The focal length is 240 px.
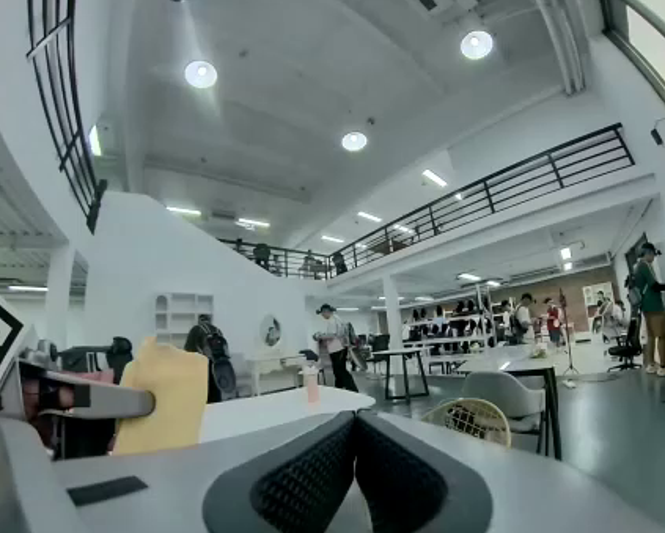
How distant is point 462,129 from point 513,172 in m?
1.476

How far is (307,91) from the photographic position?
4.372 m

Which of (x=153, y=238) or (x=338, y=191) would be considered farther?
(x=338, y=191)

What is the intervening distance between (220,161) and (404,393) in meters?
6.864

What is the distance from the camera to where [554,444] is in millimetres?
748

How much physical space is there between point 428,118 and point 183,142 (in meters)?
5.856

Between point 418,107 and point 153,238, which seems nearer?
point 153,238

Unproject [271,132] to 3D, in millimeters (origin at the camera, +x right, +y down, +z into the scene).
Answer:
(-1499, -3188, 5276)

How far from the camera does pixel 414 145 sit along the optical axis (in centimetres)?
509.2

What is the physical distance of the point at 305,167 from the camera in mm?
6365

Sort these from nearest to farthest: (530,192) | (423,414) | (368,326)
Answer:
(423,414) < (530,192) < (368,326)

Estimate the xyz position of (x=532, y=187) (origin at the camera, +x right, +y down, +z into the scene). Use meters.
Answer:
(3.396, -1.456, 3.177)

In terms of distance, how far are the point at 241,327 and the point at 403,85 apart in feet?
18.632

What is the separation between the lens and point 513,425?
0.915m

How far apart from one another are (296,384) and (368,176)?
5373 millimetres

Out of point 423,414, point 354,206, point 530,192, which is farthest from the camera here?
point 354,206

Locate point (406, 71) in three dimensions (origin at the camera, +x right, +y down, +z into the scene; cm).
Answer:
(134.9, -392.7, 387.0)

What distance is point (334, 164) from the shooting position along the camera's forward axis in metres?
6.262

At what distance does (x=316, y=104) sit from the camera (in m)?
4.650

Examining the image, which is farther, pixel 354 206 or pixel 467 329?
pixel 354 206

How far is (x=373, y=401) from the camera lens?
960mm

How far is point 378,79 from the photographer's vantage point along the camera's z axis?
4.078 metres

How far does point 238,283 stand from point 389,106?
4.838m
